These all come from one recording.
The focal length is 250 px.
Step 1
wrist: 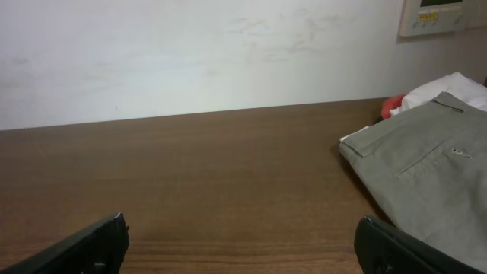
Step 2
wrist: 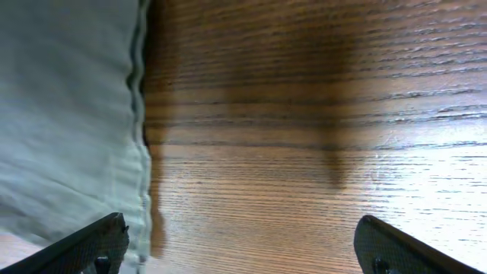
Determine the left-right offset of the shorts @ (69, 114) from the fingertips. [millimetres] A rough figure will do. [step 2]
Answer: left: 100
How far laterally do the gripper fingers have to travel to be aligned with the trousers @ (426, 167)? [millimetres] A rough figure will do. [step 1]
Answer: right: 240
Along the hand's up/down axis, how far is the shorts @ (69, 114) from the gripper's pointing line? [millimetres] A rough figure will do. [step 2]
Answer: up: 23
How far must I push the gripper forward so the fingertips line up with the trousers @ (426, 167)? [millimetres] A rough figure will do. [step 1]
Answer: 203
